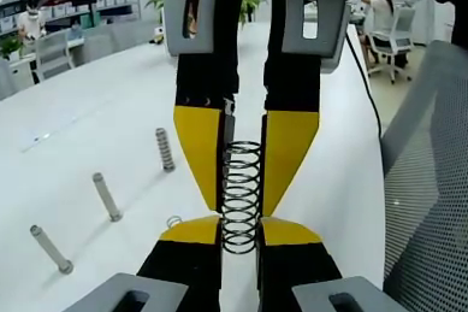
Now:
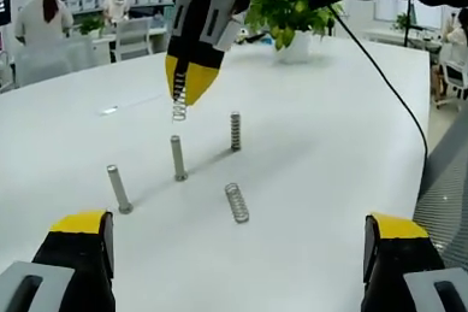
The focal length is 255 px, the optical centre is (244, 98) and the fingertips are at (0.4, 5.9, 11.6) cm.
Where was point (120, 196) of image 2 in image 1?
[55, 256]
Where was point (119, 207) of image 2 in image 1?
[59, 268]
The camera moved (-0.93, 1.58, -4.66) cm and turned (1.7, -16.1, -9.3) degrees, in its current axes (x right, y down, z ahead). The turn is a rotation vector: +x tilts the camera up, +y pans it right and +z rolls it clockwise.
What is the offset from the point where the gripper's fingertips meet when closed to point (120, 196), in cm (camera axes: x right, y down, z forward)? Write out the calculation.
Match in image 1: (55, 256)
Lens distortion: too large to triangulate
Depth by eye ≈ 23.3 cm
Right of the camera ≈ -13.1 cm
Down from the camera ≈ 10.4 cm
From the fingertips = (right, down, depth) − fingertips = (-13.1, 10.4, 23.3) − (0.4, 5.9, 11.6) = (-13.5, 4.5, 11.7) cm
Between the fingers? no
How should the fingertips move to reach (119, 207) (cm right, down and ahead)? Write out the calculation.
Match in image 1: (59, 268)
Lens distortion: too large to triangulate
Depth by eye ≈ 23.9 cm
Right of the camera ≈ -13.8 cm
Down from the camera ≈ 12.0 cm
From the fingertips = (right, down, depth) − fingertips = (-13.8, 12.0, 23.9) − (0.4, 5.9, 11.6) = (-14.2, 6.1, 12.3) cm
Between the fingers? no
